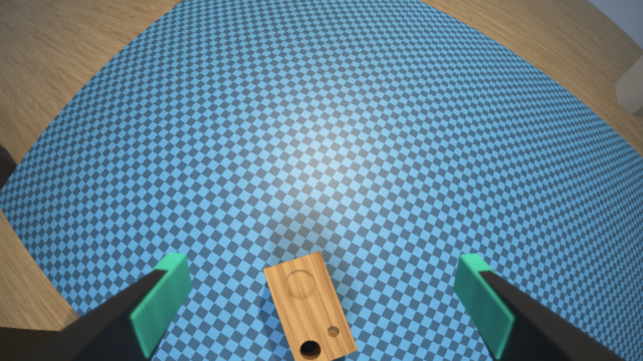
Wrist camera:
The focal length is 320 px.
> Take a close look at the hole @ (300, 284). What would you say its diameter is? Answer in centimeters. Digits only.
3.1
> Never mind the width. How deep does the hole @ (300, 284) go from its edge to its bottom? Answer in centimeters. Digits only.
0.3
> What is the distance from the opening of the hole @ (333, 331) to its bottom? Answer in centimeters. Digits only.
0.6
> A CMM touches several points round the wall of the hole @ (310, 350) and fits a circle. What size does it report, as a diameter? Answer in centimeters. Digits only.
2.1
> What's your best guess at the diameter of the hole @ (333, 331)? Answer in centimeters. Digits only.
1.2
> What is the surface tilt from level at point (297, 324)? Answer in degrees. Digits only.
0
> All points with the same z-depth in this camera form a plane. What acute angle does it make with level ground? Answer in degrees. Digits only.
25
